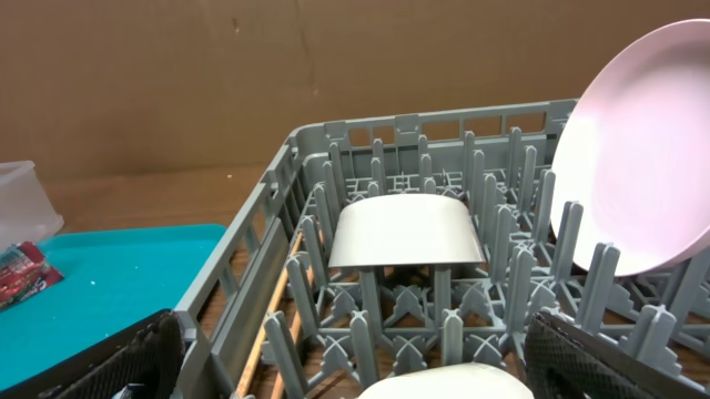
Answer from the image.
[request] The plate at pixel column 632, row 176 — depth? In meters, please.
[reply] The depth is 0.288 m.
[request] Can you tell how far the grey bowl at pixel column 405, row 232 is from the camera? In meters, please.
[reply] Roughly 0.229 m from the viewpoint.
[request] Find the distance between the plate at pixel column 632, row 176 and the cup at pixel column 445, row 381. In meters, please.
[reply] About 0.249 m apart.
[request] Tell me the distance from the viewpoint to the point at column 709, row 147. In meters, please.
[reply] Maybe 0.234 m.
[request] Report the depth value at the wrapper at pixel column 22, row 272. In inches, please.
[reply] I'd say 16.2 in.
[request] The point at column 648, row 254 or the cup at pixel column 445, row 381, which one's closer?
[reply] The cup at pixel column 445, row 381 is the nearer one.
